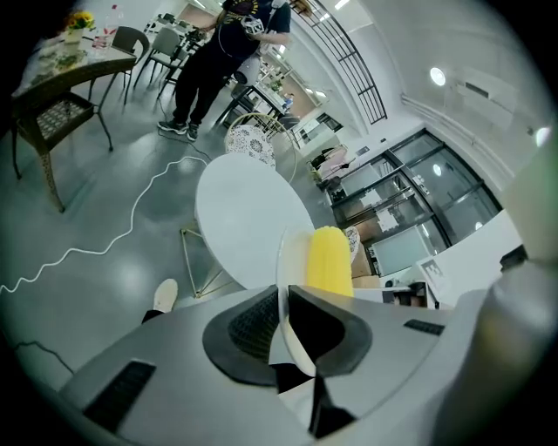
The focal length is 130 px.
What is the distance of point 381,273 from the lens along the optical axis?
276.0 centimetres

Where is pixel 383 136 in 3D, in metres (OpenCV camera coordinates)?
(3.574, -3.050, 3.430)

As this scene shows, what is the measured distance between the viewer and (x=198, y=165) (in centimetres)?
102.9

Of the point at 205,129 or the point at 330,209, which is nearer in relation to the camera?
the point at 205,129

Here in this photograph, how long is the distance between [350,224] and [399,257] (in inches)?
65.51

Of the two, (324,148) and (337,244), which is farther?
(324,148)

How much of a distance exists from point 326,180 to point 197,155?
408.4cm

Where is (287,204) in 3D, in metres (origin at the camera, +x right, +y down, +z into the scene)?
(0.025, -0.078, 0.540)

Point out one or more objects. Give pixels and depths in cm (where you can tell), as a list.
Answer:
- plate (283, 271)
- corn (329, 262): 13.5 cm

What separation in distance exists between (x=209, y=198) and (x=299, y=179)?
10.828 ft

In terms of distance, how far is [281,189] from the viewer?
55.5cm

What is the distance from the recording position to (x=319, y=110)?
4.49 m

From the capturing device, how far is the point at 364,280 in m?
1.94

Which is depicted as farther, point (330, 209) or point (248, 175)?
point (330, 209)

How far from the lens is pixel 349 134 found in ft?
14.28

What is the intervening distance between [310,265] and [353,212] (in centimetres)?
432.5

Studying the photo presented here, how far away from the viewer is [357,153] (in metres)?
3.96

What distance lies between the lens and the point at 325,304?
7.1 cm
